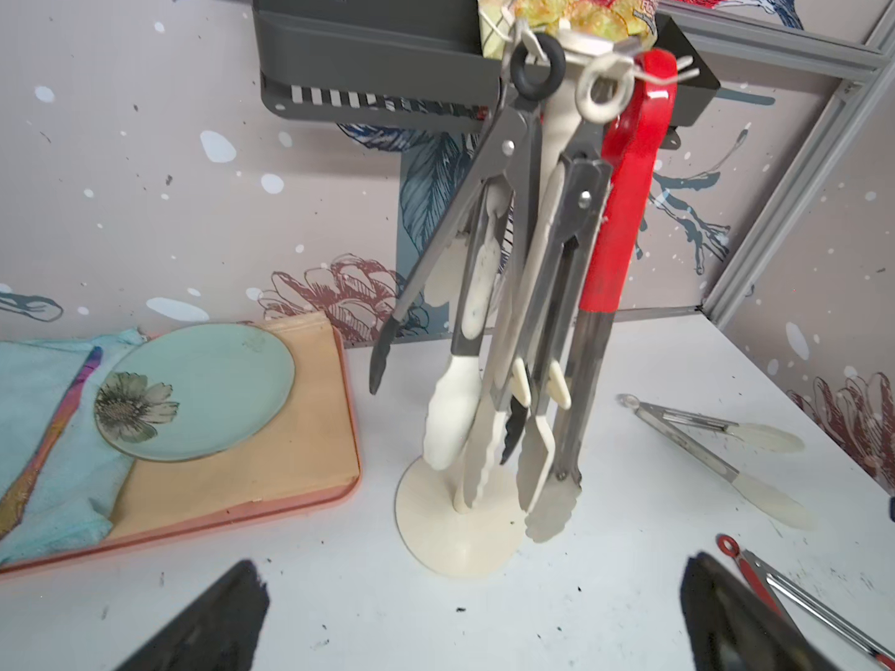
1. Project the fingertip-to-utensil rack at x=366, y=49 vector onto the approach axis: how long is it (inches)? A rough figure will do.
11
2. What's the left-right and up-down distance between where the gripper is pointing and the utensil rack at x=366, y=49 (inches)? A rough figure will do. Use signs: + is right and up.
-3, 5
